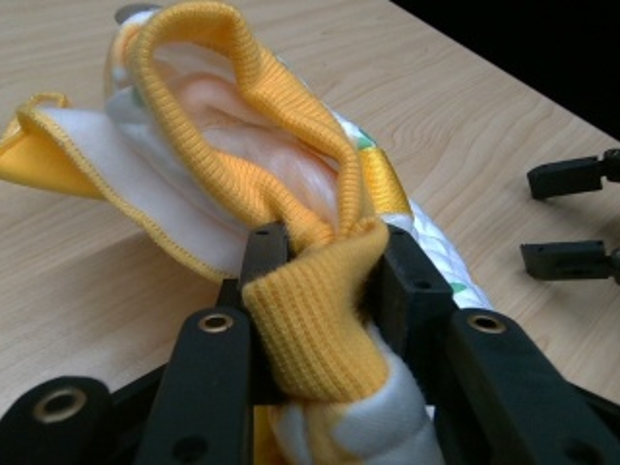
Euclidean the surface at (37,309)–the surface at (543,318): 25.8 cm.
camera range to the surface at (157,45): 11.3 cm.
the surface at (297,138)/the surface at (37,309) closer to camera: The surface at (297,138).
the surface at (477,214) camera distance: 27.9 cm.
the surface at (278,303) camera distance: 7.5 cm.
